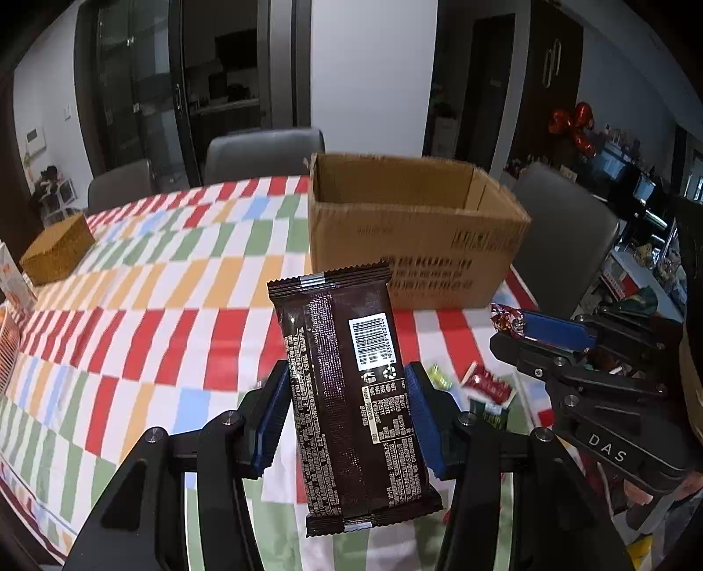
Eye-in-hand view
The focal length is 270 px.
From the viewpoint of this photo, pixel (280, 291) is 13 cm away.
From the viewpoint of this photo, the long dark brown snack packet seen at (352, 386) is 11 cm away.
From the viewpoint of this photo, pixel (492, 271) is 28 cm away.
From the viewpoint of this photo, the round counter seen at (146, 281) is 36 cm away.
